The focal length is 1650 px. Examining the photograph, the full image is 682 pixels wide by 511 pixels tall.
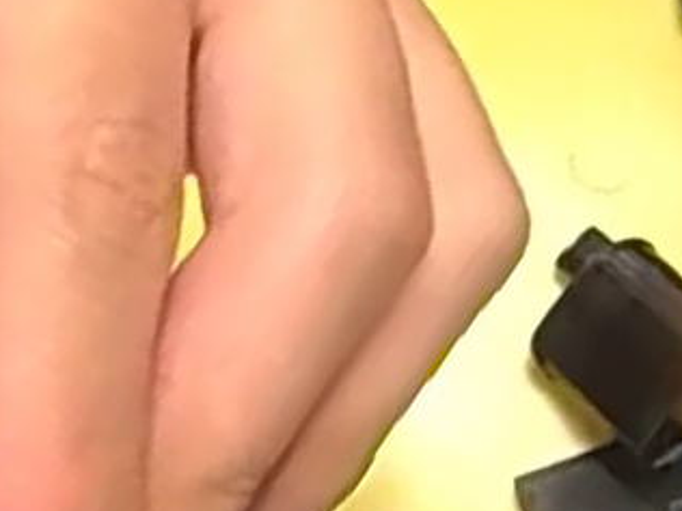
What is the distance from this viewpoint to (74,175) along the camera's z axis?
0.133 m

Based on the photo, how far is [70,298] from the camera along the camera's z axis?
0.132 meters

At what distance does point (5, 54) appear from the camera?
0.137 m

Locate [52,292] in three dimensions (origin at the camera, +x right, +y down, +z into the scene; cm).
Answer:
(-2.3, 0.3, 13.2)

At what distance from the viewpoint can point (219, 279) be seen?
14.3 centimetres

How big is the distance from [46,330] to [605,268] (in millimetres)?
267

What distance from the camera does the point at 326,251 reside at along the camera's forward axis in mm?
142

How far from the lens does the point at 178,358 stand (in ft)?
0.465

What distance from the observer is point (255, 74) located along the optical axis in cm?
14.8

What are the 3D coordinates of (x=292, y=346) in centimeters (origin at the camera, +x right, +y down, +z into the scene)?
(-0.4, 0.8, 14.2)

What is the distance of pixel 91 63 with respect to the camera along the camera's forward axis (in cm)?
13.6

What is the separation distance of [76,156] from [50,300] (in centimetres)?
1.2

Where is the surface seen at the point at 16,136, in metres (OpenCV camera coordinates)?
(-0.026, -0.010, 0.134)

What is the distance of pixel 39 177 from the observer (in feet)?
0.438
